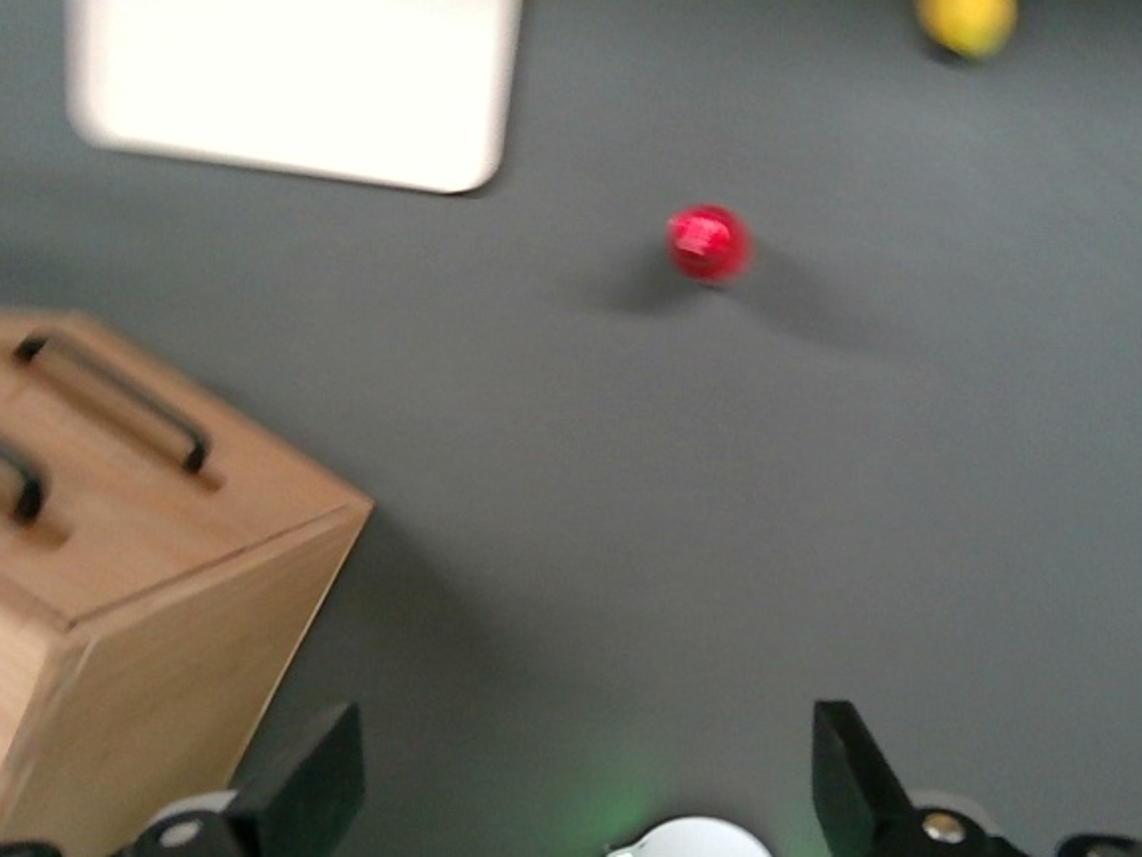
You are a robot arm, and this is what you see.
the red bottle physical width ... 6.5 cm
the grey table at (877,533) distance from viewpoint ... 64.6 cm
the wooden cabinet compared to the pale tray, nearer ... the wooden cabinet
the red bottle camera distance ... 55.5 cm
